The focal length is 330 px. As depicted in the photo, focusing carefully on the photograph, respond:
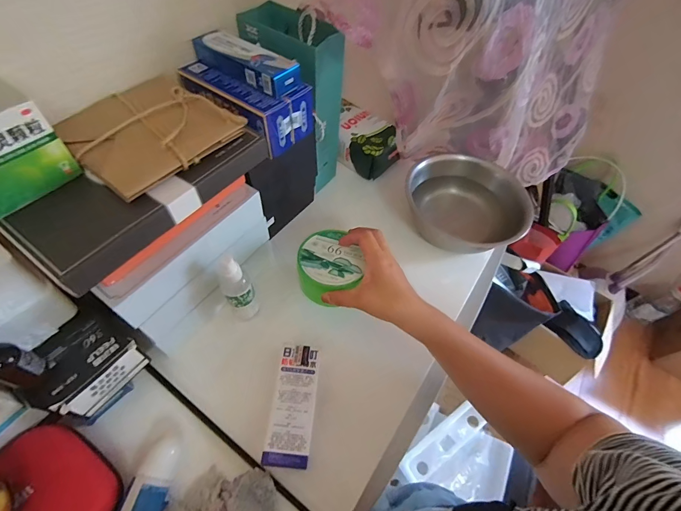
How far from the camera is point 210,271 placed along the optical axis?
0.407m

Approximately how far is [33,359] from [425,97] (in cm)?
53.7

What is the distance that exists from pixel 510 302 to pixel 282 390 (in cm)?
79.9

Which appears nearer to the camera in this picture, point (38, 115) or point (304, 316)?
point (38, 115)

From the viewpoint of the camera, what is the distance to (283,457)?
0.359 meters

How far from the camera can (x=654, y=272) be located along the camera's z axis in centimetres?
142.2

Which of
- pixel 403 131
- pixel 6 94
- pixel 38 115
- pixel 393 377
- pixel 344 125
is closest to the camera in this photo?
pixel 38 115

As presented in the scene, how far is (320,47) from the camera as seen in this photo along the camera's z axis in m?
0.414

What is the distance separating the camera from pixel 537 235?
1.183m

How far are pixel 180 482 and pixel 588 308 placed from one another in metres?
1.399

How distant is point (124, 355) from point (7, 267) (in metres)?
0.131

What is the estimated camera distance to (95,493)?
32.6 centimetres

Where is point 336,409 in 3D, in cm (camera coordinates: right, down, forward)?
(-0.6, 20.7, 44.2)

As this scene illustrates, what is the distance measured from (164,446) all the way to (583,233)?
1.456m

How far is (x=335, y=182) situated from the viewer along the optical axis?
0.640 metres

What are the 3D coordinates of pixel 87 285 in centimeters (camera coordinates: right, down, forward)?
(-20.9, 2.5, 27.2)

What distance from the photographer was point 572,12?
1.737ft

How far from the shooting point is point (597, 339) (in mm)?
1142

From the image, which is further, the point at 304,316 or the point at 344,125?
the point at 344,125

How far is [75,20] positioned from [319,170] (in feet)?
1.138

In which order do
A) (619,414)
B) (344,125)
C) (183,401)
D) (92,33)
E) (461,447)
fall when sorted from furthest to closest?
(619,414) > (461,447) > (344,125) > (183,401) > (92,33)

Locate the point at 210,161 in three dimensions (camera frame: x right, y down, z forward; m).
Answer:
(-0.134, -0.097, 0.341)

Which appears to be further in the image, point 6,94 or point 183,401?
point 183,401
